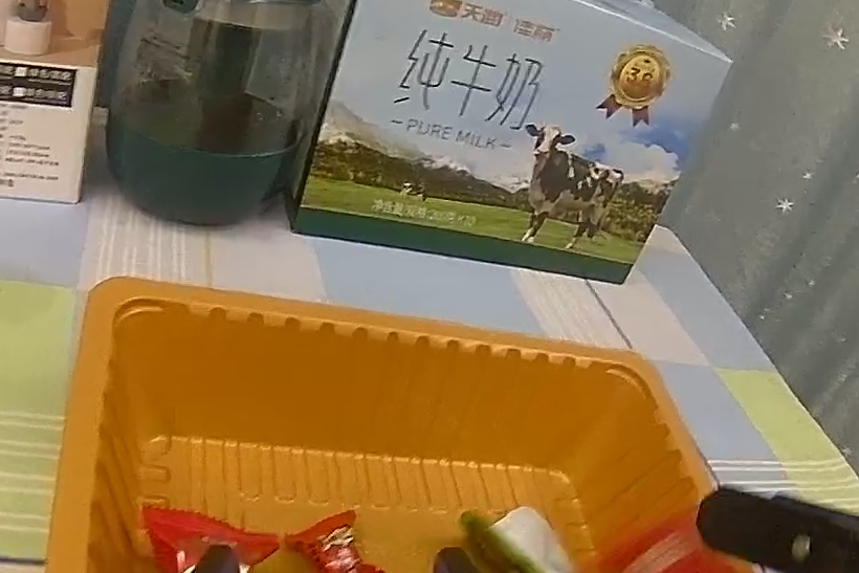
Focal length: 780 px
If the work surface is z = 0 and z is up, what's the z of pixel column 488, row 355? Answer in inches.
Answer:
roughly 2.5 inches
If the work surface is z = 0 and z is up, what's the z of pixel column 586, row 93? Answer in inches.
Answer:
roughly 5.5 inches
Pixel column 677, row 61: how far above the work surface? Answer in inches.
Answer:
roughly 7.3 inches
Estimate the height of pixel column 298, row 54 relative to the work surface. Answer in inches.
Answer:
roughly 4.7 inches
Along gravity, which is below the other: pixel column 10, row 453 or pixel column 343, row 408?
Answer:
pixel column 10, row 453
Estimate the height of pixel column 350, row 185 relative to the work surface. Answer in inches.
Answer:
roughly 1.5 inches
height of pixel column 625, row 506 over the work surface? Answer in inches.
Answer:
roughly 1.1 inches
